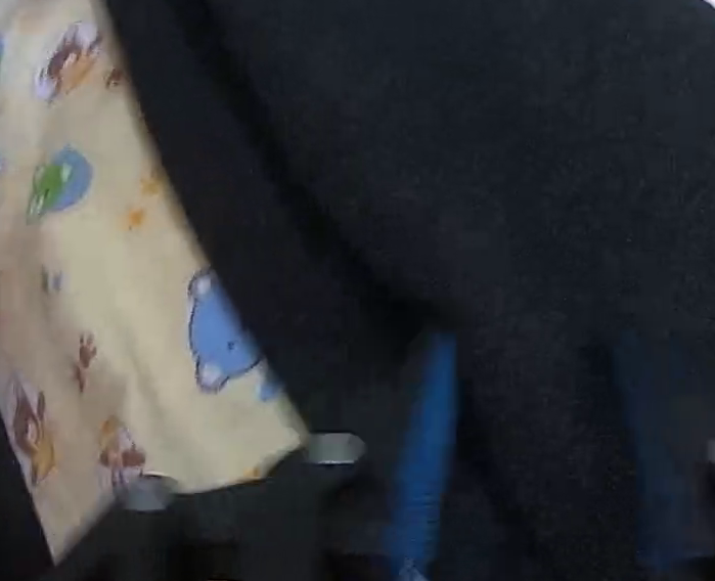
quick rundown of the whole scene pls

A pale yellow cloth with cartoon animal prints, including a blue bear face, is on the left. Large dark material fills most of the rest of the view, with blurry blue strips toward the bottom. Two light-tipped gripper fingers show along the lower edge.

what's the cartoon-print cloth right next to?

a large dark, black-looking material

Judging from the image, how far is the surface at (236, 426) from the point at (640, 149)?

about 4.3 inches

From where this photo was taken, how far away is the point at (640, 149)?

about 4.9 inches

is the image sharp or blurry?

It's soft and blurry, and the dark areas show little detail.

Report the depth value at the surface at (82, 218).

about 6.6 inches

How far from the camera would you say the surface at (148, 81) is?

about 7.1 inches

